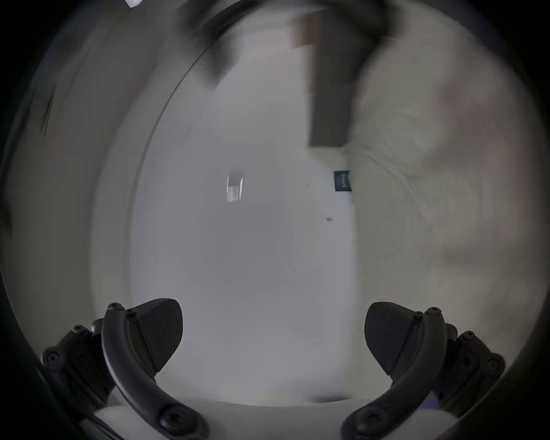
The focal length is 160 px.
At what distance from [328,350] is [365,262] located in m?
0.769

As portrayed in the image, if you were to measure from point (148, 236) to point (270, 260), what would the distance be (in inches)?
61.28

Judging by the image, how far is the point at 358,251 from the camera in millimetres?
1069

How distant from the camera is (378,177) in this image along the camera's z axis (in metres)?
0.607

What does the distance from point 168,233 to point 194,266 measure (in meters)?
0.514

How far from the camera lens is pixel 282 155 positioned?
135.7 centimetres

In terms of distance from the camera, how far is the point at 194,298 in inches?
51.56

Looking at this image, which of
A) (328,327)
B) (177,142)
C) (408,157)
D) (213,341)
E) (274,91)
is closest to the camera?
(408,157)

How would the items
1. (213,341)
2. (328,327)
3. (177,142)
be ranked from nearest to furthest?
(328,327)
(213,341)
(177,142)

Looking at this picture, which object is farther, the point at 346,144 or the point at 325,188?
the point at 325,188

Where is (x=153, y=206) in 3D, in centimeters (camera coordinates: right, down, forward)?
(-151.3, -18.5, 166.6)

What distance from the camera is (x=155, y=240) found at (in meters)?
1.554

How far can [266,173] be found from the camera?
4.463ft

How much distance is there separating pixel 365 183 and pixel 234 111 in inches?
65.44

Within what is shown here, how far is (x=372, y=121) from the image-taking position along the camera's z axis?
52.6 cm

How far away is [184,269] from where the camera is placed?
4.556 feet

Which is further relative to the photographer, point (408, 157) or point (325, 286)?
point (325, 286)

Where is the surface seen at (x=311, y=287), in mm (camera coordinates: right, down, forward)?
(267, 486, 1111)

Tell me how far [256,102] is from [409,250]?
6.501 feet

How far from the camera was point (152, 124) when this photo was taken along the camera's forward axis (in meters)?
2.112

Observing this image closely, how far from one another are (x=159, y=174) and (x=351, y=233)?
7.538ft

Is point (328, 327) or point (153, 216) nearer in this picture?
point (328, 327)

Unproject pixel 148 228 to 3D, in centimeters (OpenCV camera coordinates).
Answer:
(-156.8, 9.3, 162.7)
